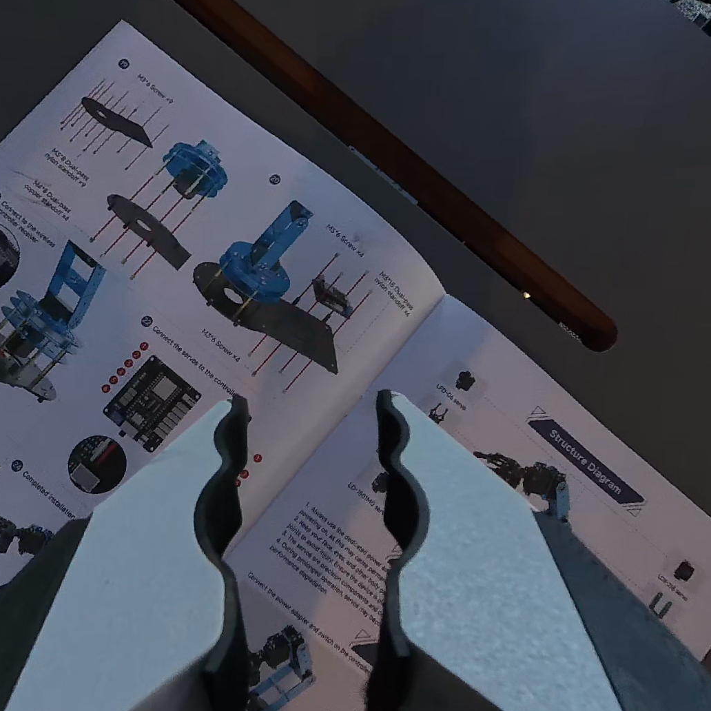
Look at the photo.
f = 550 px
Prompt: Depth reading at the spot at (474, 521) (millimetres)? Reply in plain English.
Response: I'd estimate 91 mm.

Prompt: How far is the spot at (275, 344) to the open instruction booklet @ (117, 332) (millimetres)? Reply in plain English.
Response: Roughly 72 mm in a straight line.

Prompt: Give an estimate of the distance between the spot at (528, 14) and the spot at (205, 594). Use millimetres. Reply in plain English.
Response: It's about 347 mm.

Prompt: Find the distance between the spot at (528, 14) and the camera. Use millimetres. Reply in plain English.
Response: Approximately 331 mm.

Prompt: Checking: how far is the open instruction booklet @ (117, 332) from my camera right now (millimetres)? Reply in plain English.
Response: Close to 252 mm.

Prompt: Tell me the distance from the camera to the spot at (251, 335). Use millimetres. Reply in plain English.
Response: Somewhere near 258 mm.

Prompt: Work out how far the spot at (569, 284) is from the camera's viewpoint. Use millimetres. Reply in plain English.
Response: I'd estimate 299 mm.

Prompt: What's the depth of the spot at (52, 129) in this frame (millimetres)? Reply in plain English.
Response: About 277 mm from the camera.

